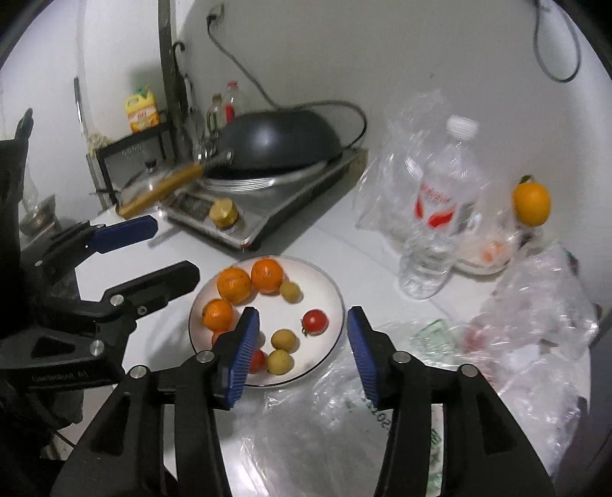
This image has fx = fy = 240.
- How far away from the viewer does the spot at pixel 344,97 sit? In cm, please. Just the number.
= 50.9
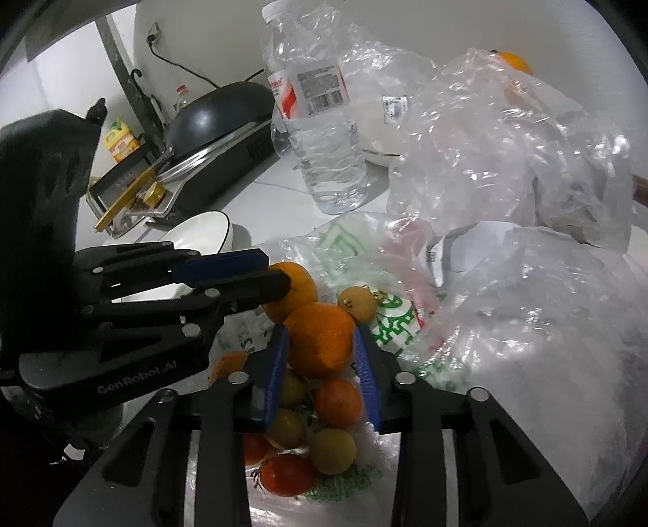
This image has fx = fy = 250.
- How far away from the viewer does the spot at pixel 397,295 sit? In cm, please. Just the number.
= 17.0
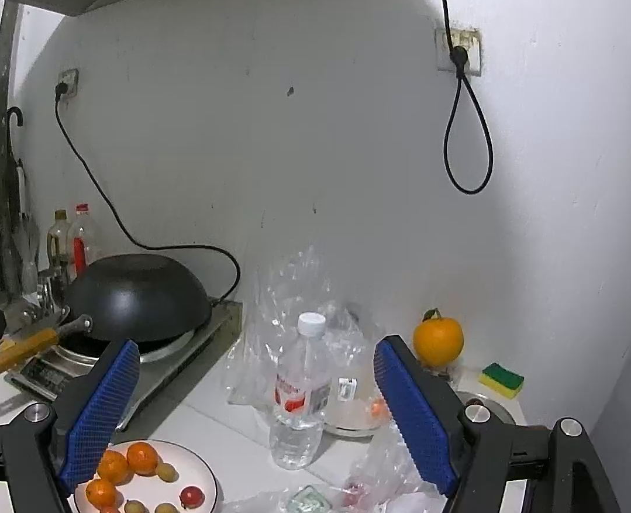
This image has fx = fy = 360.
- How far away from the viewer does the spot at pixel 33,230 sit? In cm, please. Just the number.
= 88.5
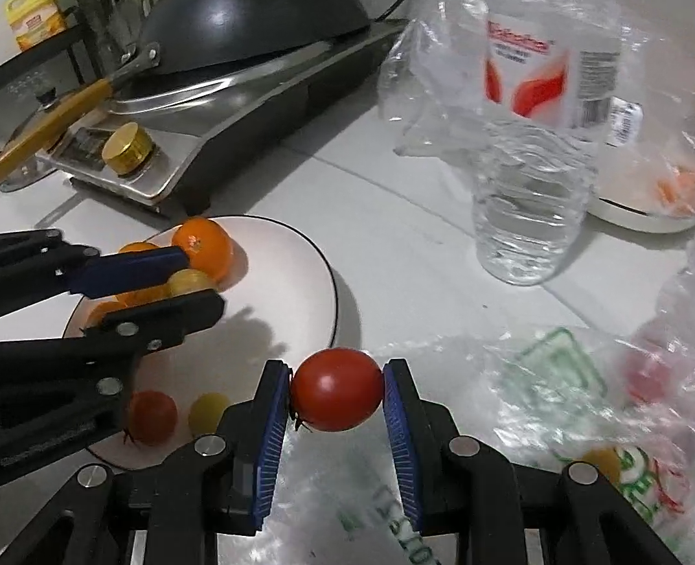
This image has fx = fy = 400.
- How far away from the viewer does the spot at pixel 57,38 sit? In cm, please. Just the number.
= 64.0
